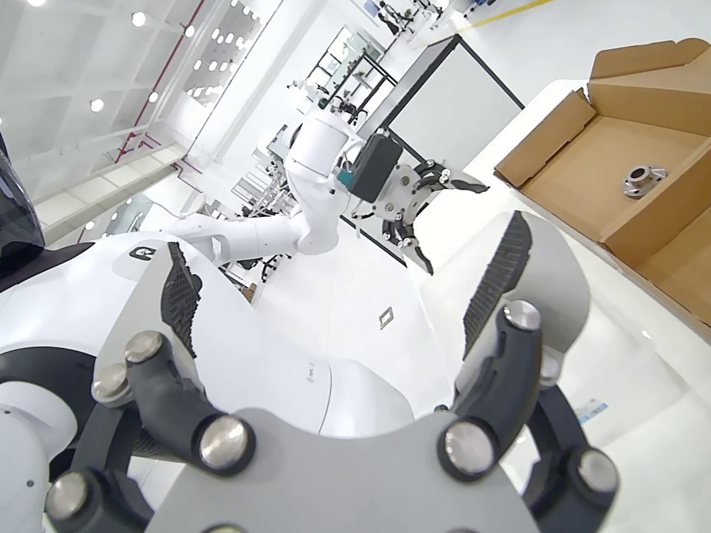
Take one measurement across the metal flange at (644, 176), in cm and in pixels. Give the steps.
Real size ≈ 5.9 cm
Opposite edges: (624, 195), (656, 166)
Size in the image = sqrt((656 - 624)^2 + (195 - 166)^2) = 43 px
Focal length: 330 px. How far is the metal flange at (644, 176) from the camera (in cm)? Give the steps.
Distance from the camera = focal length * real size / size in the image = 330 * 5.9 / 43 = 45.3 cm
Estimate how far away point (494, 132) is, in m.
1.13
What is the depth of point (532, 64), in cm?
253.7
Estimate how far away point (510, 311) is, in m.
0.07
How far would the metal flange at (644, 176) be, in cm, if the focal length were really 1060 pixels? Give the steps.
Distance from the camera = focal length * real size / size in the image = 1060 * 5.9 / 43 = 145.4 cm
